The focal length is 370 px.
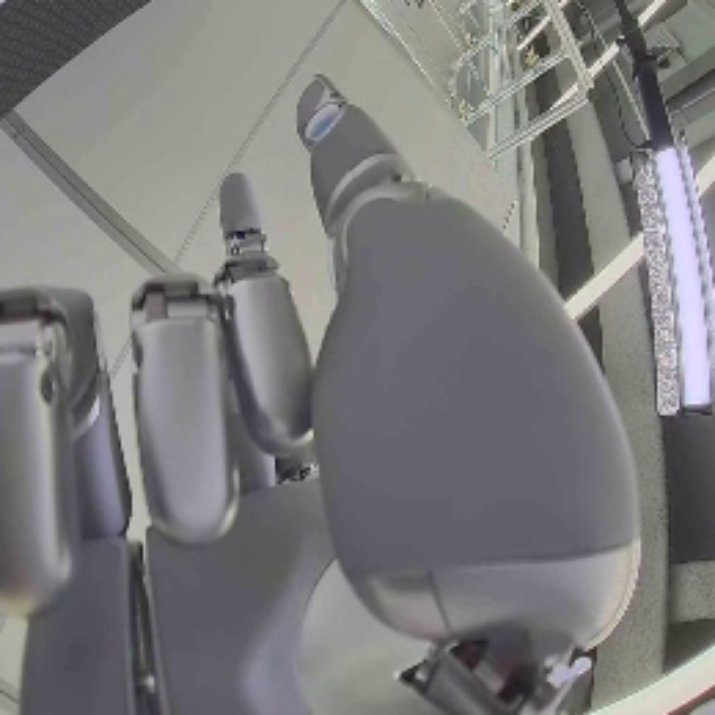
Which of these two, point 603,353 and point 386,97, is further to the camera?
point 603,353

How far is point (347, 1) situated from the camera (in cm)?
99.7

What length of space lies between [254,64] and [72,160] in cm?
57.7

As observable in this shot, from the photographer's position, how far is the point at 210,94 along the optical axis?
89.0 cm

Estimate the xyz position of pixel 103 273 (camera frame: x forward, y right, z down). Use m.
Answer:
(0.824, -0.665, -0.149)

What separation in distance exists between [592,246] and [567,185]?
47.1 cm

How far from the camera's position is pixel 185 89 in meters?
0.849

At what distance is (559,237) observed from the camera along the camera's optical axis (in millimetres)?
2408

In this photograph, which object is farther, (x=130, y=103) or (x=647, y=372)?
(x=647, y=372)

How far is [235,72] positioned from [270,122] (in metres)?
0.167

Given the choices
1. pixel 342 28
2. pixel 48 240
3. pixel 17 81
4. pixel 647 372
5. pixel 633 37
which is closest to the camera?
pixel 17 81

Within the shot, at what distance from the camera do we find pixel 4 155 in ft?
2.022

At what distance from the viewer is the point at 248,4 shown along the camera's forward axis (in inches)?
34.25

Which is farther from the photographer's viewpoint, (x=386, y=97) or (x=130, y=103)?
(x=386, y=97)

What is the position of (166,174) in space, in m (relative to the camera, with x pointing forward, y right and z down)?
(0.881, -0.529, -0.385)

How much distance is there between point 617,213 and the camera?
2054 millimetres

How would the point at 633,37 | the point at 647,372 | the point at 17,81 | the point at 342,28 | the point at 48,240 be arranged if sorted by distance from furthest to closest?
1. the point at 647,372
2. the point at 342,28
3. the point at 48,240
4. the point at 633,37
5. the point at 17,81

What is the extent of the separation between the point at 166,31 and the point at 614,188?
267.6cm

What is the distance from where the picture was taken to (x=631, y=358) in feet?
6.034

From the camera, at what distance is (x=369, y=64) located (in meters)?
1.106

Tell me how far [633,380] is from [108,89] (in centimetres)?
256.6

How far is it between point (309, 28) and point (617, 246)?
2.138m

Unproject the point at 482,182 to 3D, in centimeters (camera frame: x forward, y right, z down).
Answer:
(145.6, 54.2, -57.5)
